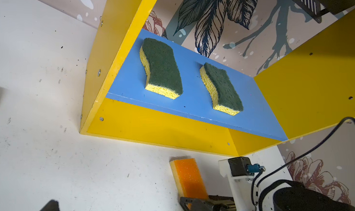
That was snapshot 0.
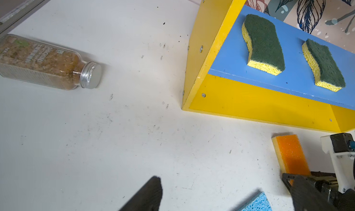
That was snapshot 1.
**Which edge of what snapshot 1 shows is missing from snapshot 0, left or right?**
left

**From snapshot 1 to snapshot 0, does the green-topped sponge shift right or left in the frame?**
left

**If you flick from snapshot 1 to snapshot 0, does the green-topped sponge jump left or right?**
left

